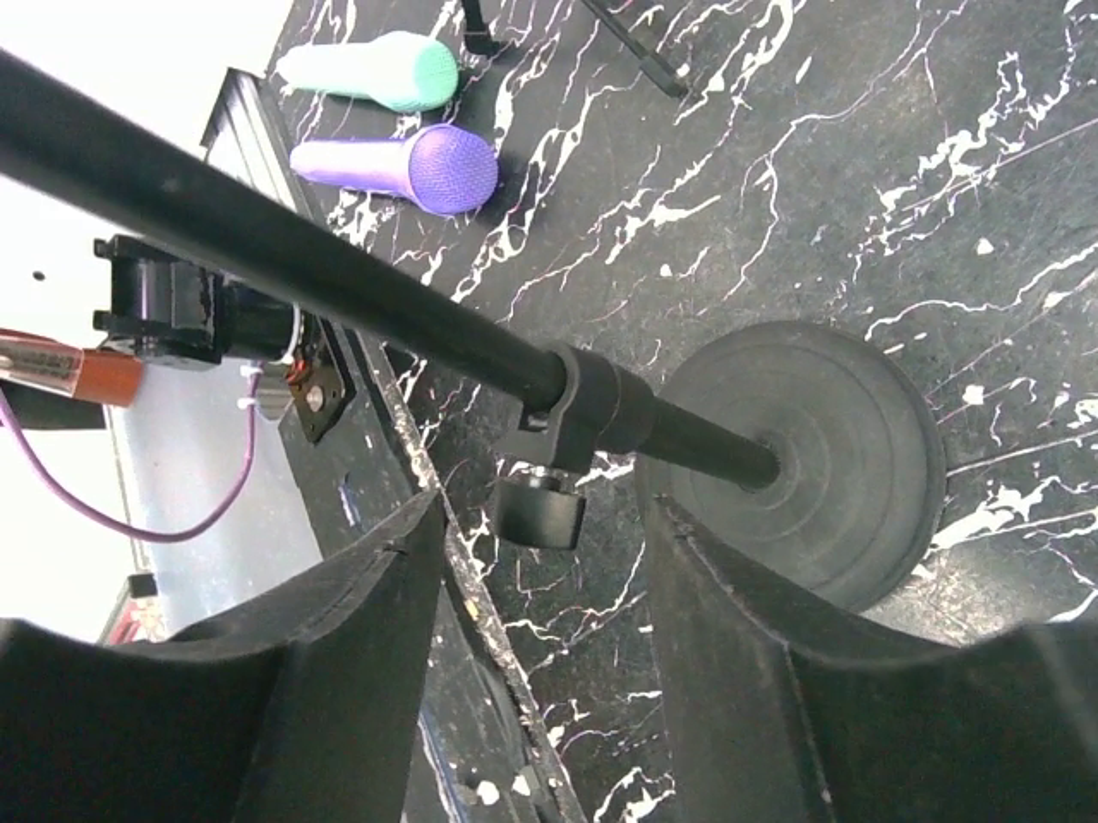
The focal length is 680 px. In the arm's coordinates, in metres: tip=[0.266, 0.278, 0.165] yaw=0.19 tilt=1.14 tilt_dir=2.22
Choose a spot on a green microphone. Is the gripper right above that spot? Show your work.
Green microphone: at (402, 69)
Going straight down, the gripper lands at: (543, 507)
Gap right in the picture ≈ -0.216 m
Gap up in the picture ≈ 0.245 m
Picture right, in the arm's axes = (cos(yaw), sin(yaw)) = (cos(0.19), sin(0.19)) = (0.982, 0.189)
Picture up, in the arm's axes = (-sin(yaw), cos(yaw)) = (-0.189, 0.982)
Move = gap right · picture right + gap up · picture up = -0.216 · (0.982, 0.189) + 0.245 · (-0.189, 0.982) = (-0.258, 0.200) m
Target = tip + move = (0.266, 0.278) + (-0.258, 0.200) = (0.008, 0.478) m
Length of the move = √((-0.258)² + 0.200²) = 0.326 m
Lined up (within 0.02 m)? 0.326 ≥ 0.02, so no
